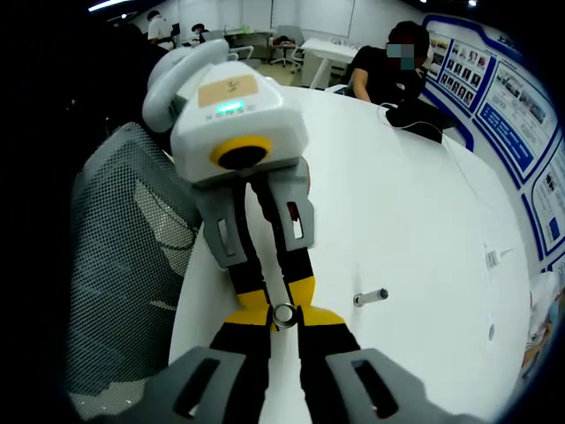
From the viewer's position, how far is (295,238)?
128 mm

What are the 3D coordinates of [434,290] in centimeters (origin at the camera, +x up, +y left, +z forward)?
(-11.0, -22.7, 20.1)

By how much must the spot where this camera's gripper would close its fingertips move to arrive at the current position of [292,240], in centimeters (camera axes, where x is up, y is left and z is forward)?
(4.6, -0.1, 0.2)

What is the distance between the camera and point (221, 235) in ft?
0.428

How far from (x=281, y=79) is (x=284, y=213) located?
317.1 centimetres

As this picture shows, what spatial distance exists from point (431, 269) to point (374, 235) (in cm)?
11.8

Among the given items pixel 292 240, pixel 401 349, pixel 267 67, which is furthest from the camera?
pixel 267 67

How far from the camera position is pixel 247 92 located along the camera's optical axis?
61 mm

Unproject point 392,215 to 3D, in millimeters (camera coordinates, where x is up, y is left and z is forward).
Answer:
(5, -170, 263)

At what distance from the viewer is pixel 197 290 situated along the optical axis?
0.634 ft

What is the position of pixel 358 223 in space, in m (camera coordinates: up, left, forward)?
(-0.007, -0.104, 0.252)

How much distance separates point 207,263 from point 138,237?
94 mm

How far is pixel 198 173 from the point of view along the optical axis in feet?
0.284

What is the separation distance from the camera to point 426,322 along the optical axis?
0.176 metres

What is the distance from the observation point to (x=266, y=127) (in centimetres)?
6.6

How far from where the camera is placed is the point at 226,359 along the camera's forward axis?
4.8 cm

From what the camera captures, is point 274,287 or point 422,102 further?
point 422,102

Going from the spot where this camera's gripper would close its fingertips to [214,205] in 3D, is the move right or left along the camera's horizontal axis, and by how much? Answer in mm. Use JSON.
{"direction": "left", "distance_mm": 53}

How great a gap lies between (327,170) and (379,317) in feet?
0.773

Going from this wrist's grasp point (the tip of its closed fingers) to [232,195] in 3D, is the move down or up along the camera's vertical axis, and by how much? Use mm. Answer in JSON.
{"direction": "up", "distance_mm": 77}

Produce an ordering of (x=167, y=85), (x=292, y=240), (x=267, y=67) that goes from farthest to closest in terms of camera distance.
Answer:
(x=267, y=67) → (x=292, y=240) → (x=167, y=85)

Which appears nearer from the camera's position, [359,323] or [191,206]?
[359,323]

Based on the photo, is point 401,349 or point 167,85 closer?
point 167,85

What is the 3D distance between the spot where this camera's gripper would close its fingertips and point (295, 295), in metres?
0.007

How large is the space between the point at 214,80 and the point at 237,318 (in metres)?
0.111

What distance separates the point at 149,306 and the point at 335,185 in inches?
12.46

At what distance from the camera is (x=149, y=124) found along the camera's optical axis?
6.5cm
